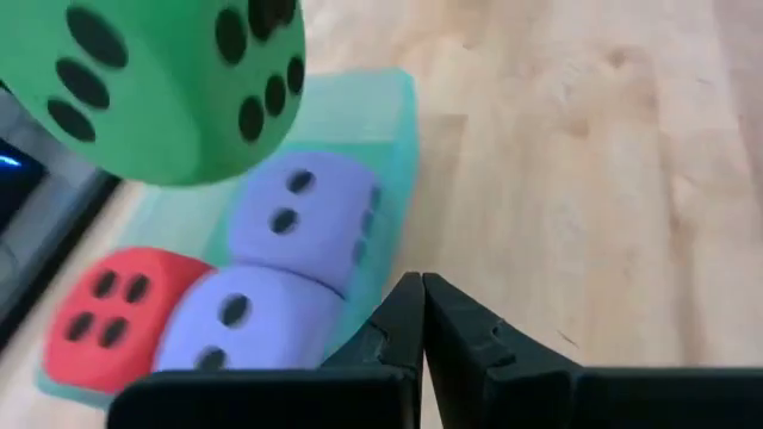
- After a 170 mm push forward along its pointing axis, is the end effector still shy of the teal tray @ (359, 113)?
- yes
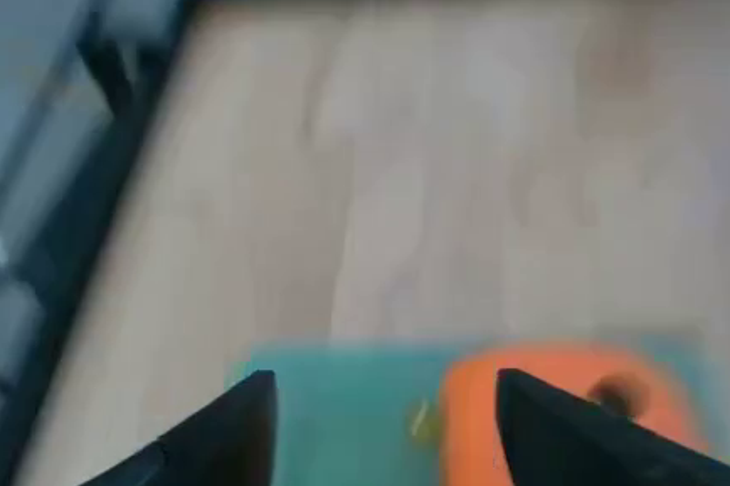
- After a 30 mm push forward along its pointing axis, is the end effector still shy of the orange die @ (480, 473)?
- yes
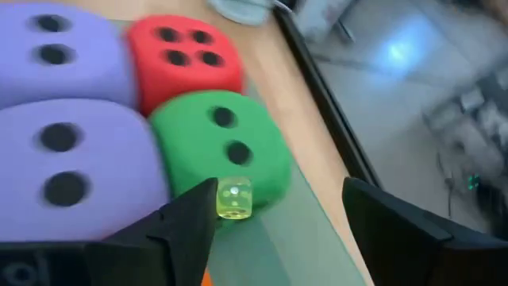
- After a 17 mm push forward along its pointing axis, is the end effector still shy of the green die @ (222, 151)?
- yes
